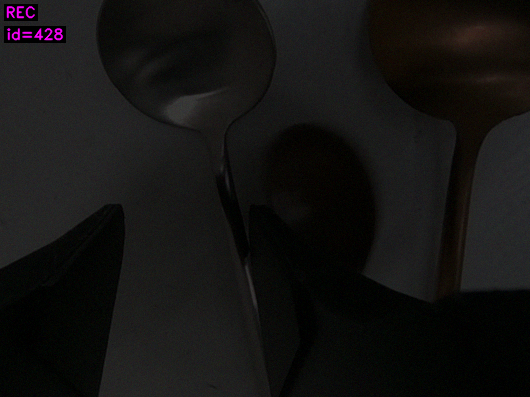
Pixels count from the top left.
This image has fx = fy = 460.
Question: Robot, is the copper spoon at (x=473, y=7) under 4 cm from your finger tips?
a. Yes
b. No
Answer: b

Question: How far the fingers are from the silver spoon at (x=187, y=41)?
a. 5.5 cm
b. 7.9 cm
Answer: a

